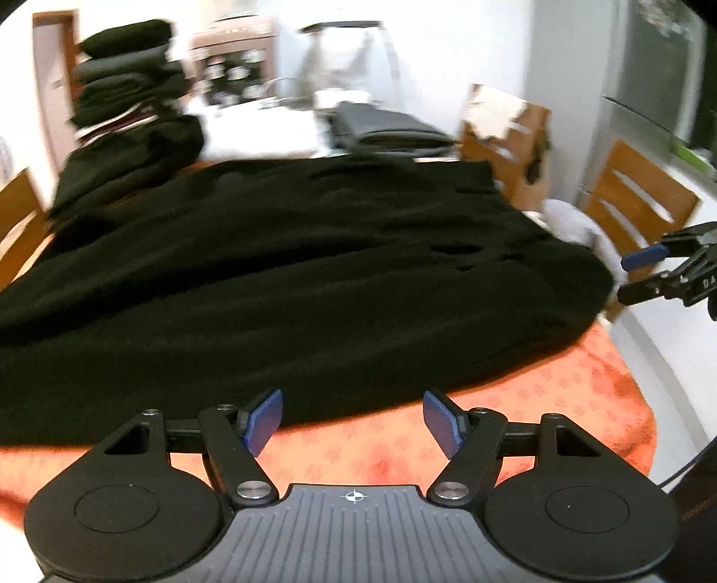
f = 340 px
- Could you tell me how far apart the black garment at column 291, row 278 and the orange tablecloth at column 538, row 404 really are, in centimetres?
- 23.1 centimetres
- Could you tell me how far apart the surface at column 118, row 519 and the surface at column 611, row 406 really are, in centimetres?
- 33.1 centimetres
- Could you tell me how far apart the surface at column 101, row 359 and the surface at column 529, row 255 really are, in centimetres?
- 43.5 centimetres
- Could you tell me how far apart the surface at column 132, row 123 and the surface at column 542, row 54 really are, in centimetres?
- 145.3 centimetres
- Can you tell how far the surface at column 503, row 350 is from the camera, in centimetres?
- 23.9 centimetres
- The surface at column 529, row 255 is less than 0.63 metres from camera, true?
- Yes
